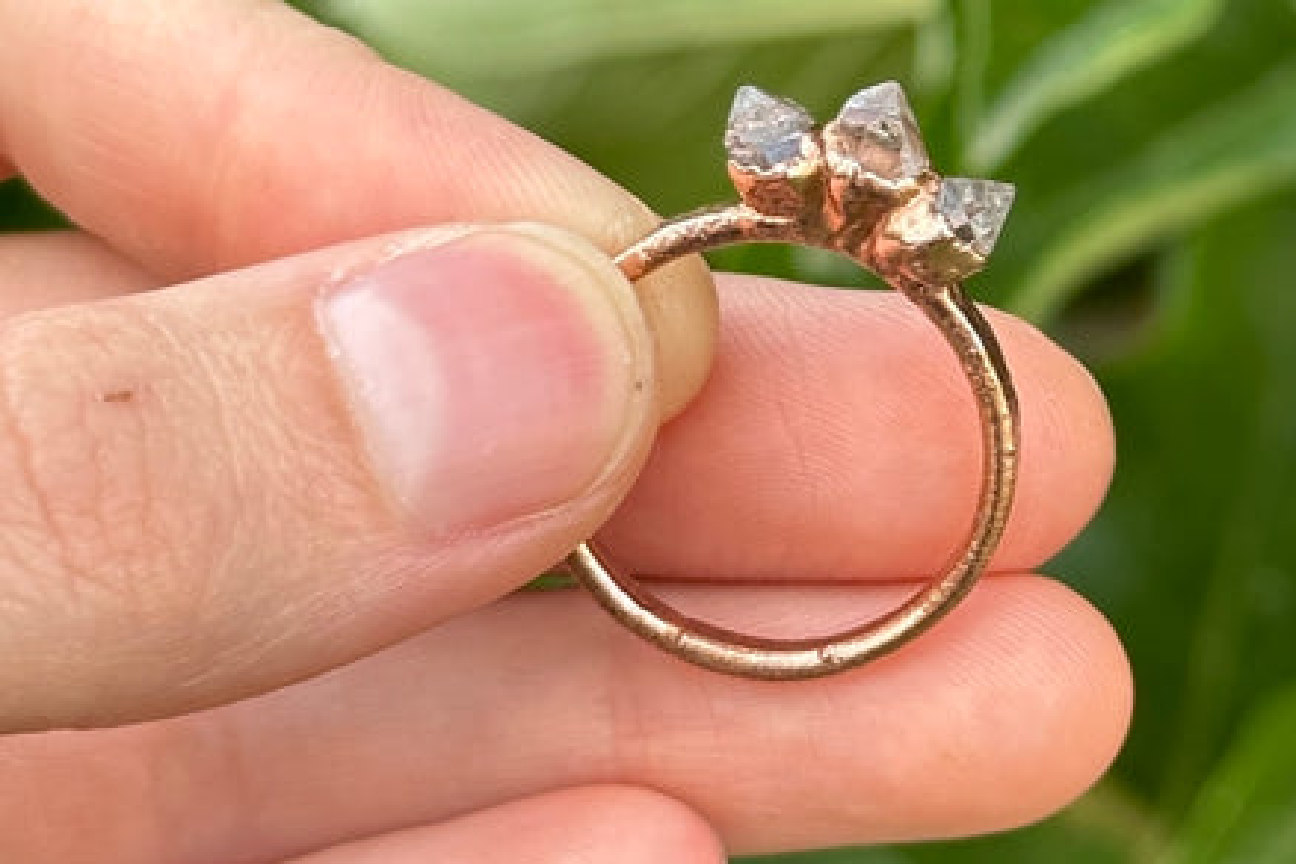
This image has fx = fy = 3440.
[INFO] 3D distance between the point at (463, 758) and the ring seen at (895, 244): 1.6 inches
[INFO] farther one between the point at (439, 655) and the ring seen at (895, 244): the point at (439, 655)
[INFO] more distant of the point at (463, 758) / the point at (48, 608): the point at (463, 758)
[INFO] d(the point at (81, 78), the point at (48, 608)): 1.5 inches
[INFO] the point at (81, 78) depth from viewpoint: 6.6 inches
